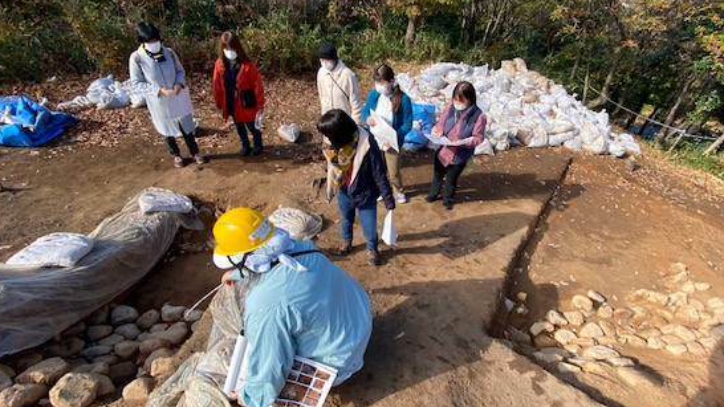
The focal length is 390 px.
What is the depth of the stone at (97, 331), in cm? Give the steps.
Edge pixels: (86, 335), (112, 328)
Actual size ≈ 23.0 cm
Apparent size = √((112 - 86)² + (335 - 328)²) = 27 px
Depth = focal length × actual size / apparent size = 390 × 23.0 / 27 = 332.2 cm
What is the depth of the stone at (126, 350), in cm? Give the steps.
Edge pixels: (113, 349), (138, 349)
Actual size ≈ 20.1 cm
Apparent size = 138 - 113 = 25 px
Depth = focal length × actual size / apparent size = 390 × 20.1 / 25 = 313.6 cm
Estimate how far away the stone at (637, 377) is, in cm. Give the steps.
Edge pixels: (617, 367), (655, 385)
Actual size ≈ 33.3 cm
Apparent size = √((655 - 617)² + (385 - 367)²) = 42 px
Depth = focal length × actual size / apparent size = 390 × 33.3 / 42 = 309.2 cm
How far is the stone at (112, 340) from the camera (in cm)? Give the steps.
Edge pixels: (99, 345), (120, 334)
Actual size ≈ 19.6 cm
Apparent size = √((120 - 99)² + (345 - 334)²) = 24 px
Depth = focal length × actual size / apparent size = 390 × 19.6 / 24 = 318.5 cm
